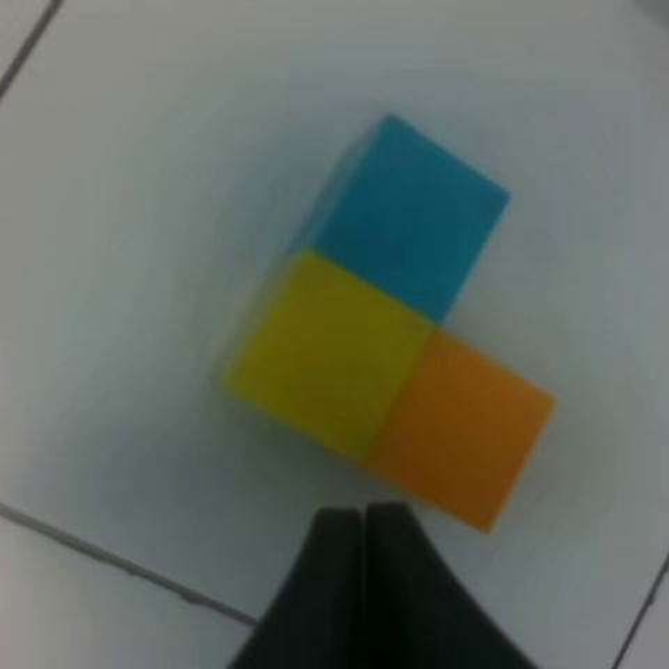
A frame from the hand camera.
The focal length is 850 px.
How far should the jaws open to grab the yellow block seen at column 328, row 361?
=> 4 centimetres
Give me the range from the camera to the yellow block seen at column 328, row 361.
=> 21 centimetres
How much distance separates the camera from the blue cube seen at column 404, row 215?
=> 22 centimetres
What's the as-the-crow-flies distance from the scattered orange block seen at column 464, row 424 to the yellow block seen at column 328, row 361?
=> 4 centimetres
